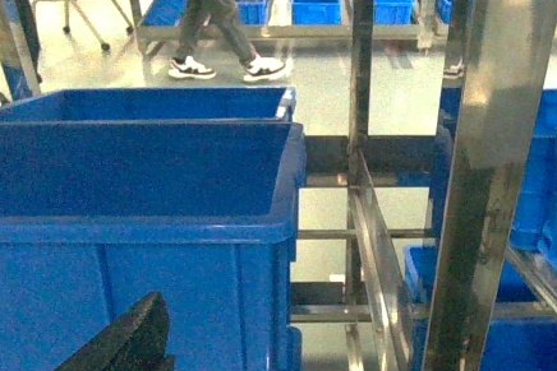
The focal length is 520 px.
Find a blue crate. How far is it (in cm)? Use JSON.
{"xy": [22, 264], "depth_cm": 37.9}
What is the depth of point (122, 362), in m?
0.082
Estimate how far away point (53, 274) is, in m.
0.383
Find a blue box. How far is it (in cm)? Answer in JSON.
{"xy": [136, 102], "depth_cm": 99.7}
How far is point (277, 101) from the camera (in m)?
0.991
